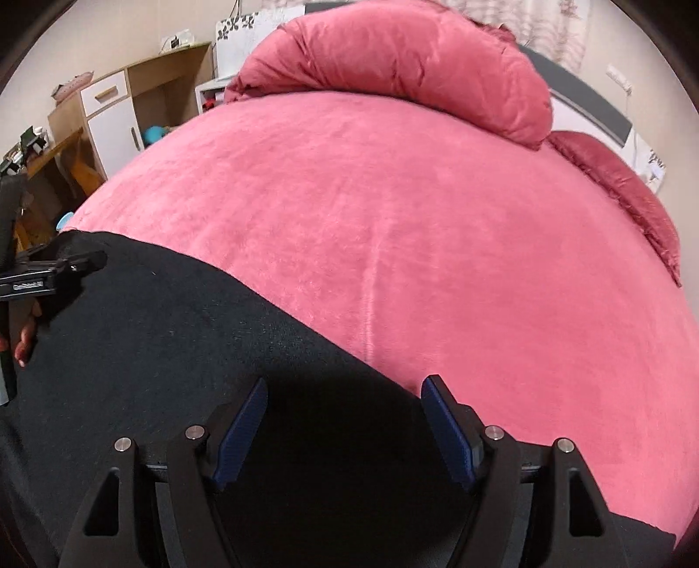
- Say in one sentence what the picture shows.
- The picture shows a bedroom where a gripper is held over black cloth lying on a pink-covered bed.
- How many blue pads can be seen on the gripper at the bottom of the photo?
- There are two blue pads.
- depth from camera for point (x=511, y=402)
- approximately 4.9 inches
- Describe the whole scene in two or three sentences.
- A bed covered in pink fabric fills most of the view, with a puffy pink quilt bunched up at the far end and a piece of black cloth spread in the foreground. Gripper jaws reach in from the bottom edge, and part of another device with a hand beside it shows at the left. A desk with a white door and drawer stands in the background.
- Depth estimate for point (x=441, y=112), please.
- approximately 18.3 inches
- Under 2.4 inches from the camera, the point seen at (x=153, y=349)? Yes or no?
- no
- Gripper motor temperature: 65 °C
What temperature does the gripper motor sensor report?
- 65 °C
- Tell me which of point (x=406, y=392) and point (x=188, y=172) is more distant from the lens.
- point (x=188, y=172)
